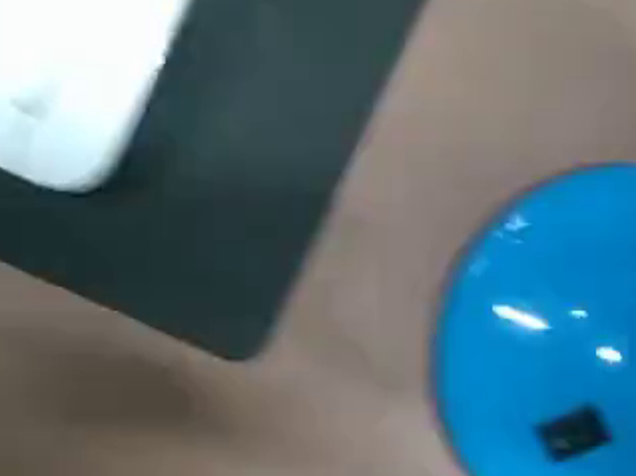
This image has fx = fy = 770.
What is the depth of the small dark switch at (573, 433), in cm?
24.1
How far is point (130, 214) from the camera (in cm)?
25.4
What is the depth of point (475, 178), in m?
0.268
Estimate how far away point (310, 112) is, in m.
0.259
